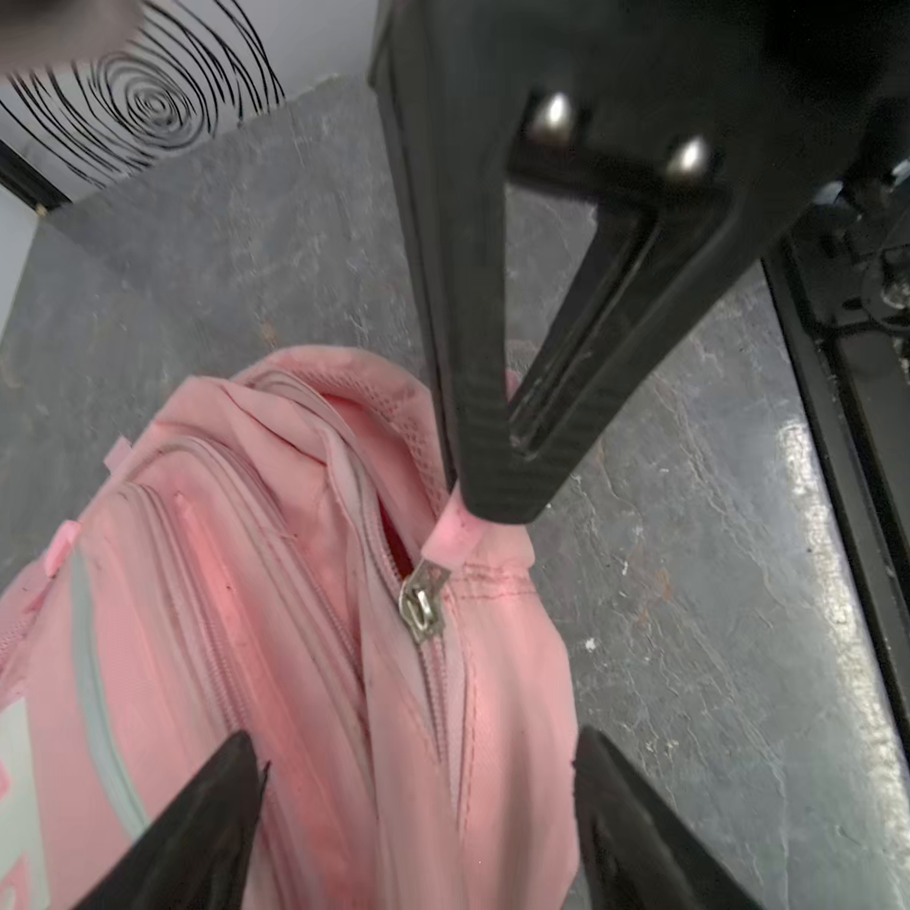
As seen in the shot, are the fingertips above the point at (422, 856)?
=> yes
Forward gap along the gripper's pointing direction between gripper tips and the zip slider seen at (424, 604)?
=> about 34 mm
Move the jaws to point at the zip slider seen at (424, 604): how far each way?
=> 3 mm right, then 4 mm up
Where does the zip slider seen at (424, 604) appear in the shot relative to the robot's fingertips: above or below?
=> above
